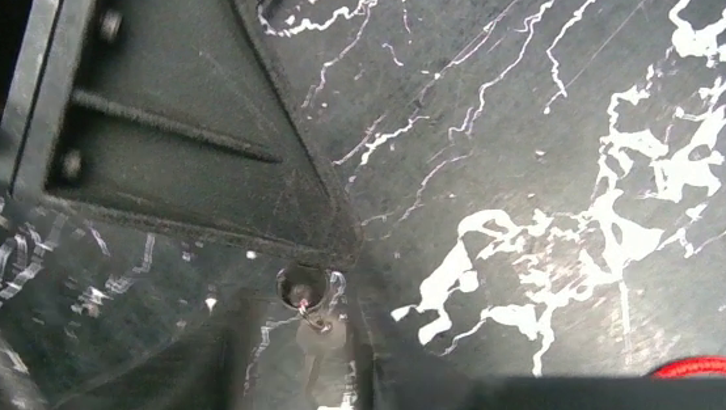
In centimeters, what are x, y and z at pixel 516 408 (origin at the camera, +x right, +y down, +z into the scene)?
(0.9, 1.2, 3.3)

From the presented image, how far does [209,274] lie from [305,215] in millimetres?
127

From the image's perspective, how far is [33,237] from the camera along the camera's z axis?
0.276 metres

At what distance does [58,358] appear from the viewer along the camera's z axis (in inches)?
10.32

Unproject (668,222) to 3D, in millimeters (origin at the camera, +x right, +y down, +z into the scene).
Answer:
(116, 7, 222)

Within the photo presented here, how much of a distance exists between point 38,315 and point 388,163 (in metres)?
0.187

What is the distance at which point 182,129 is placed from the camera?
0.125 meters

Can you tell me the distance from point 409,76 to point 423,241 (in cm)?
7.3

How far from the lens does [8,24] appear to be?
0.103 metres

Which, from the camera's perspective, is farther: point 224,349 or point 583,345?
point 583,345

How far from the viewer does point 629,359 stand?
216 millimetres

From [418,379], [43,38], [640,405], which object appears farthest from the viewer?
[43,38]

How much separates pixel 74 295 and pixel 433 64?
0.200 meters

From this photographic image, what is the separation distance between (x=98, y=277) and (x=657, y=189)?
0.810 feet

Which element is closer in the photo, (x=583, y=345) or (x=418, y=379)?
(x=418, y=379)

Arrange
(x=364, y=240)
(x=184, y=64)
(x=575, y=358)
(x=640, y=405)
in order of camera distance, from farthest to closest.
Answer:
(x=364, y=240), (x=575, y=358), (x=184, y=64), (x=640, y=405)

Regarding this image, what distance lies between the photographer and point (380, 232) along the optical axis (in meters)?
0.242

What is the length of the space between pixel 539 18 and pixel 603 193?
78 millimetres

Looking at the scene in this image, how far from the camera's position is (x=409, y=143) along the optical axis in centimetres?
24.7

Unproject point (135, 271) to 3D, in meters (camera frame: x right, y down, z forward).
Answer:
(-0.108, 0.032, 0.262)

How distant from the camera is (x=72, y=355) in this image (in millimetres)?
261

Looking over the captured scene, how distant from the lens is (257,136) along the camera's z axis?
135 mm

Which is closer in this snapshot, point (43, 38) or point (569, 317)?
point (43, 38)
